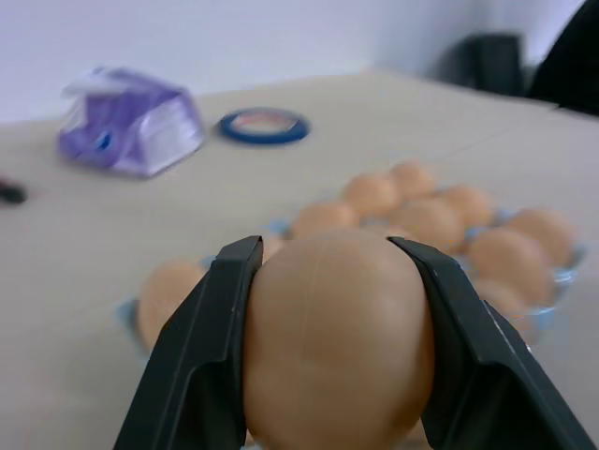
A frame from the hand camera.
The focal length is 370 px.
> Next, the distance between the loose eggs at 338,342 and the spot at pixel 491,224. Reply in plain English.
That's roughly 20.5 cm.
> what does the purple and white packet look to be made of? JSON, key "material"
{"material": "plastic film"}
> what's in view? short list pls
brown eggs in a tray, purple and white packet, roll of blue tape, black gripper, table
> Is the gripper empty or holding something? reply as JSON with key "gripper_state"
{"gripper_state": "holding something"}
